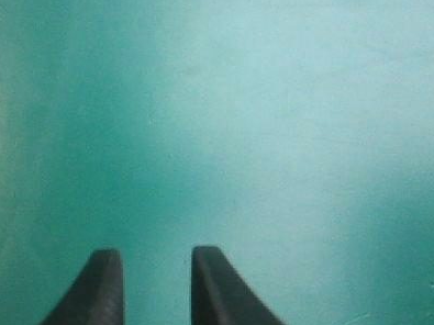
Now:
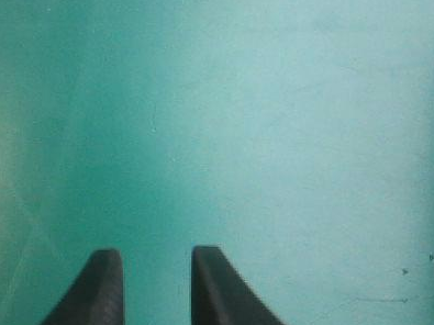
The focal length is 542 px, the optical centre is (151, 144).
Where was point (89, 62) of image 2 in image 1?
[74, 41]
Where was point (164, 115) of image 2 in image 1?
[161, 105]
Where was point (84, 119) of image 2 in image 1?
[68, 108]
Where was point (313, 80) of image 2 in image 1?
[336, 65]
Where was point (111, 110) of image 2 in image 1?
[100, 98]
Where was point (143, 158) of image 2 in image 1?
[137, 155]
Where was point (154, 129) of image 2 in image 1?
[150, 121]
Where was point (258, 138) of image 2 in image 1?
[270, 133]
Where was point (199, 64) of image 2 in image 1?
[203, 45]
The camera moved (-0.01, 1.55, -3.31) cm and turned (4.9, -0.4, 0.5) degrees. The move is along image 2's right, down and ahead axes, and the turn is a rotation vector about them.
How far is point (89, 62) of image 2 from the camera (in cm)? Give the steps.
Same point in image 1: (74, 41)
Lens distortion: small
With the camera's turn undone = (74, 41) rotated by (-4.9, 0.4, -0.5) degrees = (78, 89)
Parallax in y = 89 - 62 = 27 px
Pixels from centre = 89 - 144 = -55 px
Depth = (focal length * move down - pixels from centre * move ahead) / parallax = (542 * 1.55 - (-55) * (-3.31)) / 27 = (840.1 - 182.05) / 27 = 658.05 / 27 = 24.4 cm
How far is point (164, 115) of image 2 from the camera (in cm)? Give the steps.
Same point in image 1: (161, 105)
Lens distortion: small
With the camera's turn undone = (161, 105) rotated by (-4.9, 0.4, -0.5) degrees = (165, 151)
Parallax in y = 151 - 115 = 36 px
Pixels from centre = 151 - 144 = 7 px
Depth = (focal length * move down - pixels from centre * move ahead) / parallax = (542 * 1.55 - 7 * (-3.31)) / 36 = (840.1 - (-23.17)) / 36 = 863.27 / 36 = 24.0 cm
